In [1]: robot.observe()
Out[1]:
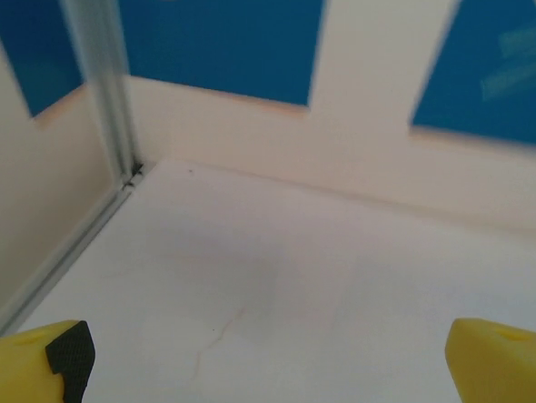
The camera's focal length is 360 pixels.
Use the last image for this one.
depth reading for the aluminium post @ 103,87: 474 millimeters
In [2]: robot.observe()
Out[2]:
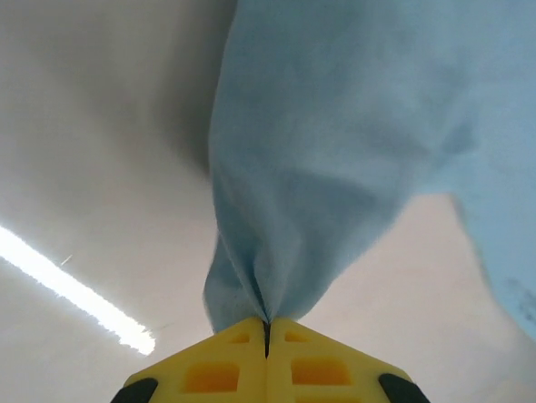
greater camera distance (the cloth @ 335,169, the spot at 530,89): the spot at 530,89
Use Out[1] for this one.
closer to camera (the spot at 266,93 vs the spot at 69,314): the spot at 69,314
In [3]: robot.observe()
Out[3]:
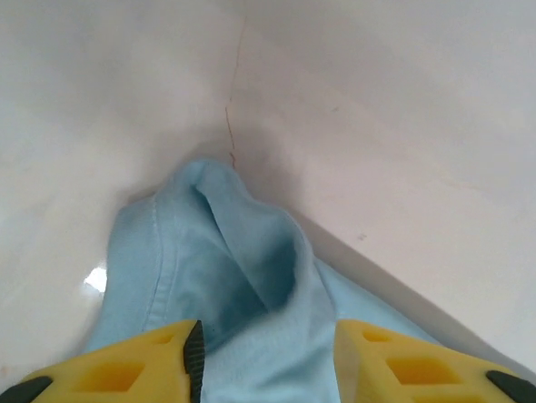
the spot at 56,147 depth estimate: 134 millimeters
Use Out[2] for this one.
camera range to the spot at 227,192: 143 millimeters
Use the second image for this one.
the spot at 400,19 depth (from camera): 159 millimeters
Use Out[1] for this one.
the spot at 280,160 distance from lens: 516 millimeters
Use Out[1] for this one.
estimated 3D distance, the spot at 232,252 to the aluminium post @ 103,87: 282 millimeters
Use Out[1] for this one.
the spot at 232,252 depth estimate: 436 millimeters
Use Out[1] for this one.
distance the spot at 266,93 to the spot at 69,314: 337 millimeters
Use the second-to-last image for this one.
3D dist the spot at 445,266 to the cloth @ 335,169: 135 millimeters
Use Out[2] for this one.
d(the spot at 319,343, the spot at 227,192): 81 millimeters
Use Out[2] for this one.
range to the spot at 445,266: 252 millimeters
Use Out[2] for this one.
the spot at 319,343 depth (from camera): 75 millimeters
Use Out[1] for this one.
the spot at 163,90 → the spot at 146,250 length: 220 millimeters
